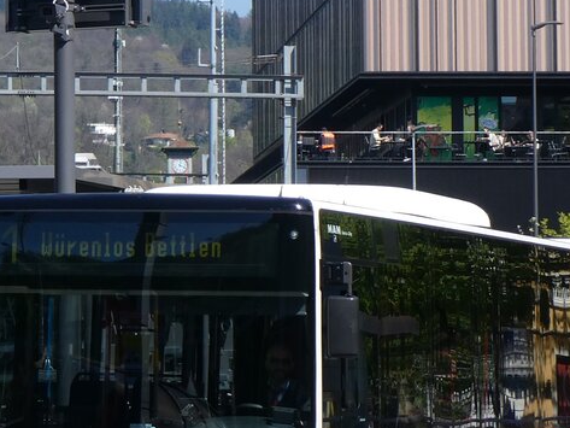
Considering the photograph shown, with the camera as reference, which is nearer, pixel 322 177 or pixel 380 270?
pixel 380 270

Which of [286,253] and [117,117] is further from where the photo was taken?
[117,117]

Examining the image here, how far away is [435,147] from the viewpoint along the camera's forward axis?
60.7 metres

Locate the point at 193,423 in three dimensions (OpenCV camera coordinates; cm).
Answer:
(-56, 128, 1237)

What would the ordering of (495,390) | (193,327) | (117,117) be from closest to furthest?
(193,327)
(495,390)
(117,117)

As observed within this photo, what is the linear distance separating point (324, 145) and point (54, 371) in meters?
48.2

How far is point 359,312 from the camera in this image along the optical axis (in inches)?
520

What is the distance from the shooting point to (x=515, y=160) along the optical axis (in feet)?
201

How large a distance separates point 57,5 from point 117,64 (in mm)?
44462

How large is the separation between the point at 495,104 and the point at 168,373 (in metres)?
59.0

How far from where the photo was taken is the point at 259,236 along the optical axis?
12.7m

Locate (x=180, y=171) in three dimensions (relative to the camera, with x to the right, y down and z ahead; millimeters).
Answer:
(-2406, -969, 46446)

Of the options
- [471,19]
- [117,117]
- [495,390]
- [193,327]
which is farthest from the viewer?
[471,19]

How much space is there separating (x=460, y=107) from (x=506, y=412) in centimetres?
5465

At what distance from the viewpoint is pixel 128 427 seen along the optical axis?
12.4m

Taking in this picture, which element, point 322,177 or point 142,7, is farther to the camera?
point 322,177

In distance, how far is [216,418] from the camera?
12.4 m

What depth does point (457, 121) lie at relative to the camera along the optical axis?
231ft

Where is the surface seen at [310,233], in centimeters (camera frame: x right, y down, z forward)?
(16, 12, 1270)

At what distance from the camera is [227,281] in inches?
498

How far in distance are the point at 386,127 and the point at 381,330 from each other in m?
59.1

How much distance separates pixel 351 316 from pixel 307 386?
53 centimetres

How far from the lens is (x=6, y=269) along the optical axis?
12897 mm
